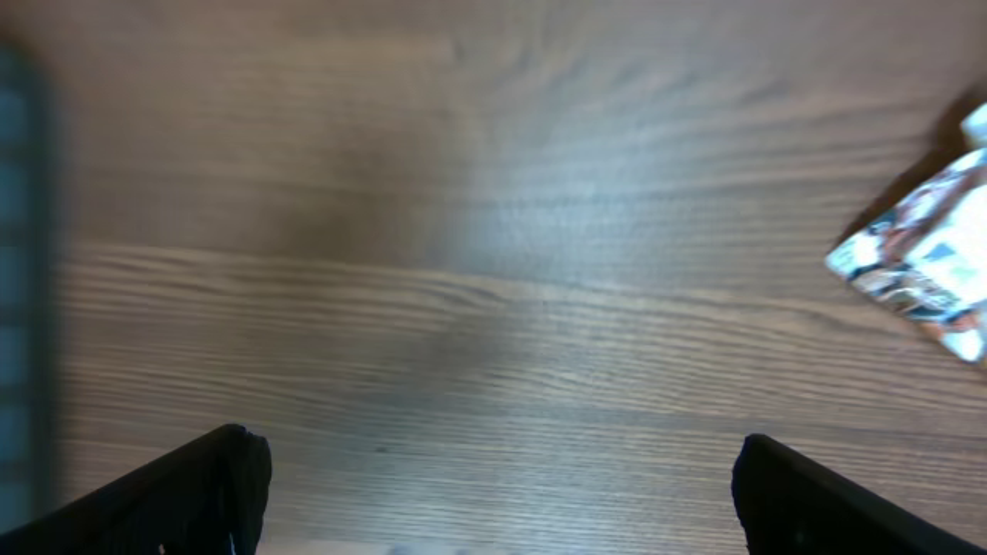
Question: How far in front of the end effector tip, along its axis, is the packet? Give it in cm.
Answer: About 17.5 cm

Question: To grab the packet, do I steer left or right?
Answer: Right

